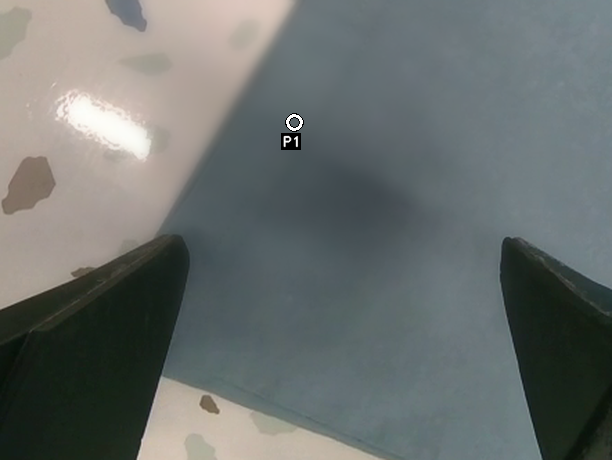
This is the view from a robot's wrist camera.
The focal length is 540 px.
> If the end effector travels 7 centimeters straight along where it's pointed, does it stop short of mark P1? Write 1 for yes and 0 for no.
0
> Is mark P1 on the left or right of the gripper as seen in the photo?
left
